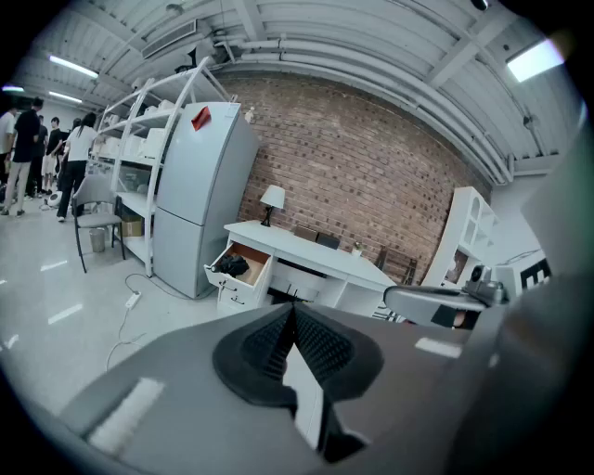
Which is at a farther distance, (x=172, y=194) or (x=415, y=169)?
(x=415, y=169)

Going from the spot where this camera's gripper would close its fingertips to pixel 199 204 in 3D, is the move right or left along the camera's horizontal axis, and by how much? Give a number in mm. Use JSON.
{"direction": "left", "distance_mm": 636}

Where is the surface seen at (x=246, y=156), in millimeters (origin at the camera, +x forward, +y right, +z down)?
(1075, -420, -686)

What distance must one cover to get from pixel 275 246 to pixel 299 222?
0.60 m

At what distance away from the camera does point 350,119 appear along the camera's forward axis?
3.822ft

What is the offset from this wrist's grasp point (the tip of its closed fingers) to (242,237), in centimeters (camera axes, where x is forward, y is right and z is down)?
(76.9, -35.0, -4.1)

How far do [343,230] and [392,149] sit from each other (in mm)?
1038

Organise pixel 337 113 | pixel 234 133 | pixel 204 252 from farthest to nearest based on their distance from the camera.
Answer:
pixel 337 113, pixel 204 252, pixel 234 133

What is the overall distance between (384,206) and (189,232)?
173.6 centimetres

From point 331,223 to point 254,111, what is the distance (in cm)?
149.5

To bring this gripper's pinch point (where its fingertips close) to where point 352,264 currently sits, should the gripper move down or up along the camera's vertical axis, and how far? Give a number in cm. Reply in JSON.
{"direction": "down", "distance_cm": 16.6}

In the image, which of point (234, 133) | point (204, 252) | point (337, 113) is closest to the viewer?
point (234, 133)

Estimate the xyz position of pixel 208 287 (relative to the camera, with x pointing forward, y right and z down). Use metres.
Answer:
(1.185, -0.840, 0.495)

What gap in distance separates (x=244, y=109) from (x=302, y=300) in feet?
7.34

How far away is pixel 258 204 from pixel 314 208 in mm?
562

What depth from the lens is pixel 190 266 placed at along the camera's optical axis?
35.35 inches

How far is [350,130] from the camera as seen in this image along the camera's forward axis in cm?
118.7

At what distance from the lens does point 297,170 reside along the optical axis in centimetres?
130.1

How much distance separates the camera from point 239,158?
0.99 meters

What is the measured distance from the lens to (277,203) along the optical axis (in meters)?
1.16

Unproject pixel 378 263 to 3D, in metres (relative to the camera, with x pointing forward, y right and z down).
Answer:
(1.339, 0.872, 0.295)

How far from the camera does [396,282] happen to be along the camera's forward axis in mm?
1405

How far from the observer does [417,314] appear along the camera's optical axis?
0.320ft

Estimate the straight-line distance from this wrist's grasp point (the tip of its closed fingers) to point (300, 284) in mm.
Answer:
1356

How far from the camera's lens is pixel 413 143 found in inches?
44.87

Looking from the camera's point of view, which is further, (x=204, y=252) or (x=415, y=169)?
(x=415, y=169)

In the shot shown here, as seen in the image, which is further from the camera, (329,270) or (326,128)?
(326,128)
